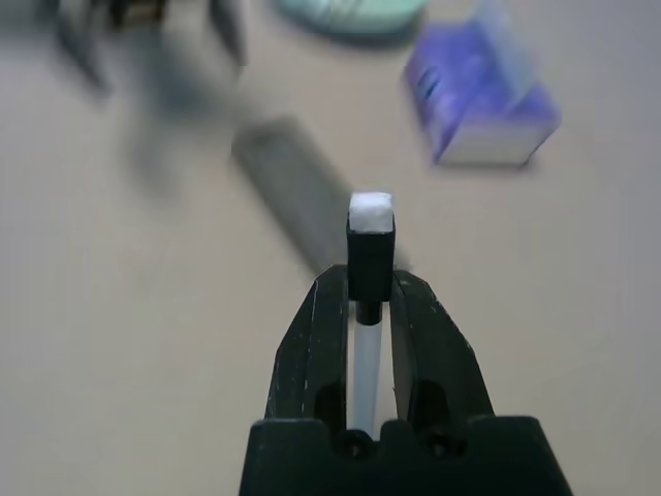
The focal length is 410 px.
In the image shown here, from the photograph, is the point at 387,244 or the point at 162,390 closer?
the point at 387,244

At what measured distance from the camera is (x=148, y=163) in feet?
0.915

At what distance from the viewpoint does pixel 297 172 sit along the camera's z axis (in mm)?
276

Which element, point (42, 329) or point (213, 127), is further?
point (213, 127)

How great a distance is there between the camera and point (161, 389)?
219 mm

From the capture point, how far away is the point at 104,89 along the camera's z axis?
0.299 m

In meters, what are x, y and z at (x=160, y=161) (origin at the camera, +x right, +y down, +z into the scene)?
(-0.116, -0.058, 0.282)

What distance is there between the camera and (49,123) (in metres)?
0.274

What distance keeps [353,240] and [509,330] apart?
22.4 centimetres

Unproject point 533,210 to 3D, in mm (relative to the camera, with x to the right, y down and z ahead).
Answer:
(177, -29, 349)

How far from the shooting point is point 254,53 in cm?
35.4

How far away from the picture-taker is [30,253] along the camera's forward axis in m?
0.233

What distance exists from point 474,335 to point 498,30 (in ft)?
0.793

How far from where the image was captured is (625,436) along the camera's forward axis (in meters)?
0.272

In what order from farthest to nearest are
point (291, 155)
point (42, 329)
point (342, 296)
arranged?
point (291, 155)
point (42, 329)
point (342, 296)

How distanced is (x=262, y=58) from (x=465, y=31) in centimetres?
17.4

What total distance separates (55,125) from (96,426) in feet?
0.656
